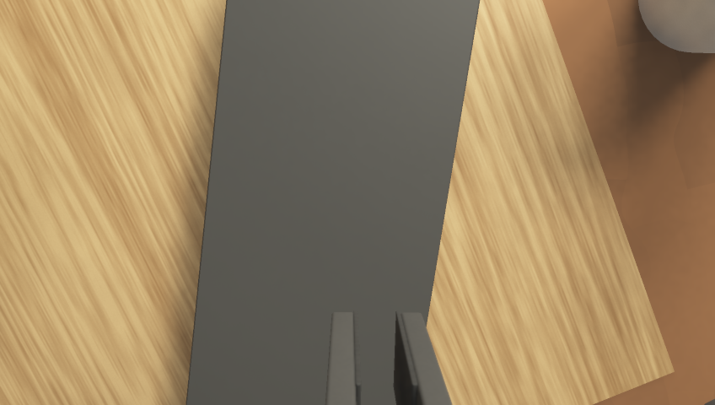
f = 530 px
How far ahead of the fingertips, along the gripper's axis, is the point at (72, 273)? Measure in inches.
6.0

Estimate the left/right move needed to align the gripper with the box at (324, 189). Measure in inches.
left: 0.7

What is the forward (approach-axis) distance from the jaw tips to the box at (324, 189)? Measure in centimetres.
13.0

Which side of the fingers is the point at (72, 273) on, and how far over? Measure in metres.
left: 0.156

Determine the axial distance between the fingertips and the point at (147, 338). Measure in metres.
0.150

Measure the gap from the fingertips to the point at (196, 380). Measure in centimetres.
17.0

